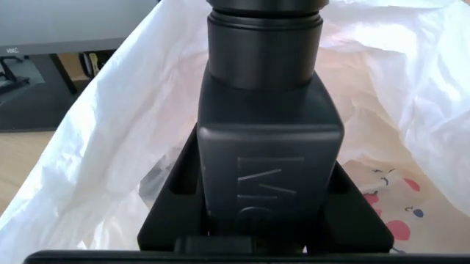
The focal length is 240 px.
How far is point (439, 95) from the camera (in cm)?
17.2
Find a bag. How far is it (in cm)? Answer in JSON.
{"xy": [393, 59], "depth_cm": 16.3}
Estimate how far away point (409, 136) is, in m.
0.192
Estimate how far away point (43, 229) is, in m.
0.082
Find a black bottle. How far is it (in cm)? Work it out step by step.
Position in the image: (272, 130)
Endpoints: (198, 118), (339, 118)
Size in the image = 339 - 198 = 141 px
True size ≈ 3.5 cm
Depth = focal length * true size / size in the image = 240 * 3.5 / 141 = 6.0 cm
